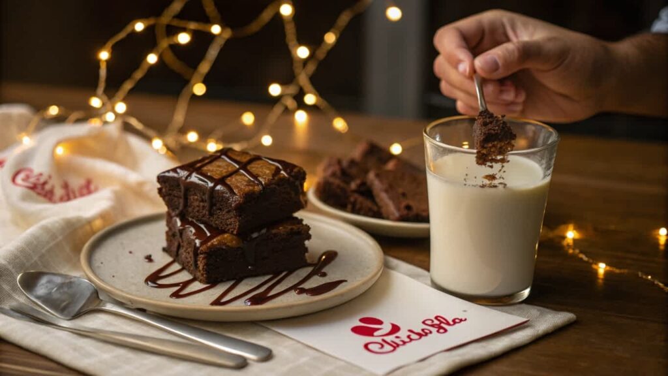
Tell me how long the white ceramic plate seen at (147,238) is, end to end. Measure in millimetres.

It's about 188 millimetres long.

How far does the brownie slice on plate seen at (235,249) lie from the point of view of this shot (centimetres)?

It's 73.3 centimetres away.

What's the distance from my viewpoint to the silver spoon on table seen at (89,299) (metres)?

0.696 metres or so.

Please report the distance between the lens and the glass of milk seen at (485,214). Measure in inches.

The camera is 27.4 inches from the glass of milk seen at (485,214).

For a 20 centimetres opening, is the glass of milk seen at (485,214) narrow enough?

yes

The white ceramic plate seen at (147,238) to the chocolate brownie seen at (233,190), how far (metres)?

Estimated: 0.094 metres.

